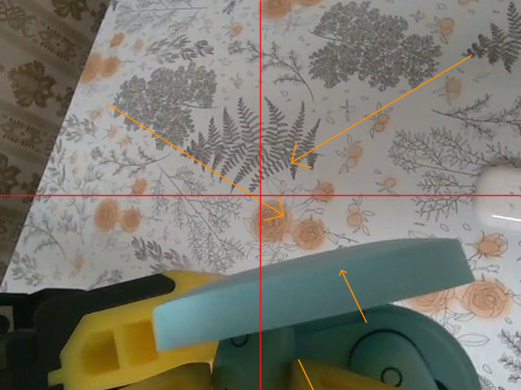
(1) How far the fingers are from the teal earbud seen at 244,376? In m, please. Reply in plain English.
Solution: Estimated at 0.003 meters.
